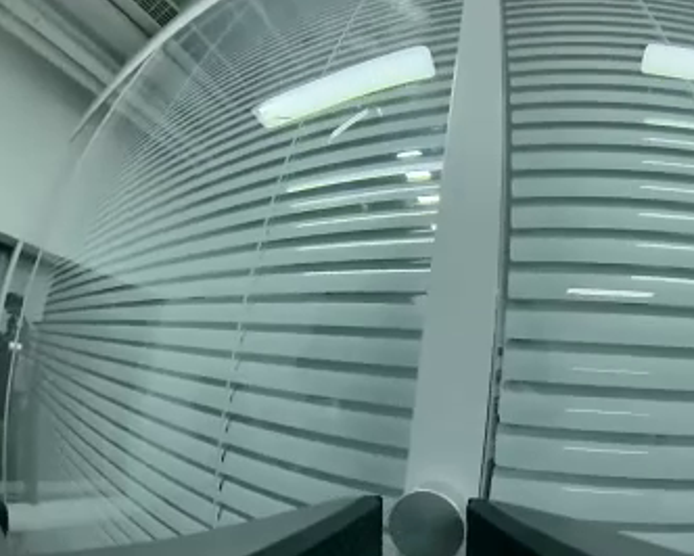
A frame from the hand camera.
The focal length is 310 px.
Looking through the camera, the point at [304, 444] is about 0.178 meters away.
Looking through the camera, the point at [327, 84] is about 0.326 meters away.
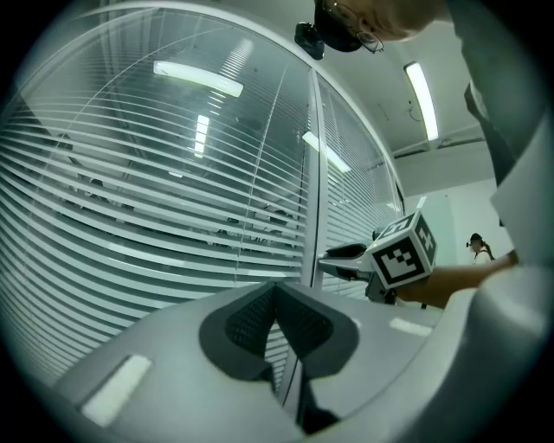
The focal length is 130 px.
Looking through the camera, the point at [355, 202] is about 0.488 meters away.
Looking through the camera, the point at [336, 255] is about 0.263 meters away.
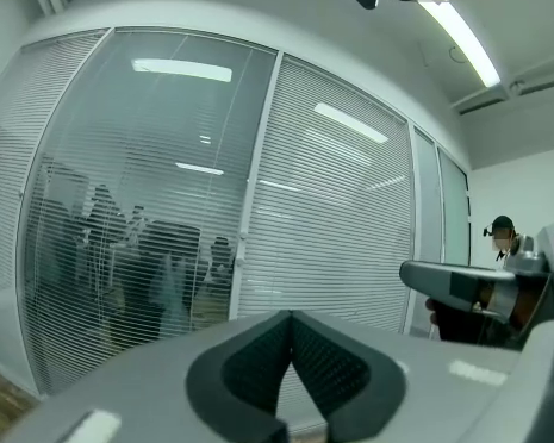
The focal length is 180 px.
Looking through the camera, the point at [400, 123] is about 1.134 meters away.
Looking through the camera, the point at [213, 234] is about 0.696 meters away.
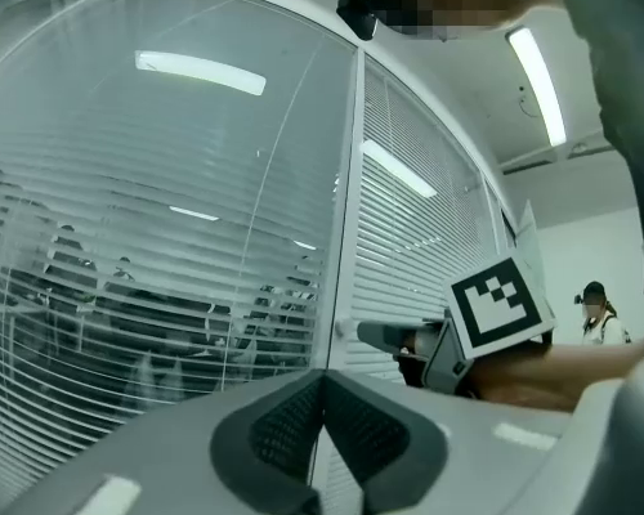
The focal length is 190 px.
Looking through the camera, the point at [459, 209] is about 0.873 meters away.
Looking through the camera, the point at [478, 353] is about 0.098 meters away.
